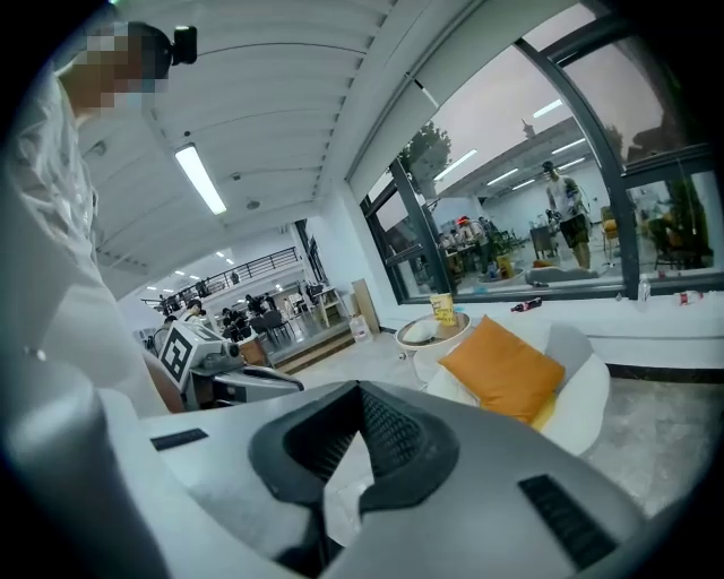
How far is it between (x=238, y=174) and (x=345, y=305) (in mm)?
2943

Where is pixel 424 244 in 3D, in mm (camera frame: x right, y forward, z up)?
(680, 1748, 564)

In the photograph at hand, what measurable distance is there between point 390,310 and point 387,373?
3.592ft

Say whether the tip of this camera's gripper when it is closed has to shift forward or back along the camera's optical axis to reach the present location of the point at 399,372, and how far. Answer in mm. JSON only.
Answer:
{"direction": "forward", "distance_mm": 1525}

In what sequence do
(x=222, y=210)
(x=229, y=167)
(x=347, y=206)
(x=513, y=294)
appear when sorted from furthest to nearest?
(x=347, y=206) → (x=222, y=210) → (x=229, y=167) → (x=513, y=294)

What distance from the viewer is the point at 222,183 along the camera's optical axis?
1.605 m

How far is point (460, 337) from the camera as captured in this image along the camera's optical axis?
1.011 m

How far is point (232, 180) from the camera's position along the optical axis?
1657 millimetres

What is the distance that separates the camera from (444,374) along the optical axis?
860 mm

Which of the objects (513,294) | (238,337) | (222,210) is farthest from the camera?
(238,337)

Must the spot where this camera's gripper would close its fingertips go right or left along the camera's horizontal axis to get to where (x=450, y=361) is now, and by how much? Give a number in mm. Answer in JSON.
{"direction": "right", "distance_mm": 475}

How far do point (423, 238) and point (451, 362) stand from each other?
1357 millimetres

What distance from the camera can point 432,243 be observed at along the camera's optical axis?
1.750 metres

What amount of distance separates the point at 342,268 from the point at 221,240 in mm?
2387

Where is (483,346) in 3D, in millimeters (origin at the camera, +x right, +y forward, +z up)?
(604, 729, -248)

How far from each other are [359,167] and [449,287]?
1.988 m

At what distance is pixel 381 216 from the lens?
230.7 cm

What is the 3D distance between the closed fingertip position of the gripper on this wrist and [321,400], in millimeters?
31

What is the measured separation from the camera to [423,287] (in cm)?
232.1

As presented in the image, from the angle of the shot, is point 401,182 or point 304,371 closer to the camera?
point 401,182

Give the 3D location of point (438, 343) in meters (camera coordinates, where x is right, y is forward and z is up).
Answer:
(0.482, 1.009, -0.293)

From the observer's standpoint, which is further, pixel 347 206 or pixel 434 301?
pixel 347 206

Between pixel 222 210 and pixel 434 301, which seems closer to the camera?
pixel 434 301

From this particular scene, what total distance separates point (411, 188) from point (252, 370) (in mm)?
2064

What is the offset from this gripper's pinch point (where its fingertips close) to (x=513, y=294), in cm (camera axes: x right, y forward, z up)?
(127.2, 105.4, 7.2)

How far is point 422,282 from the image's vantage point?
7.515 feet

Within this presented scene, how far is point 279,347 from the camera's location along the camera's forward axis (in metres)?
3.289
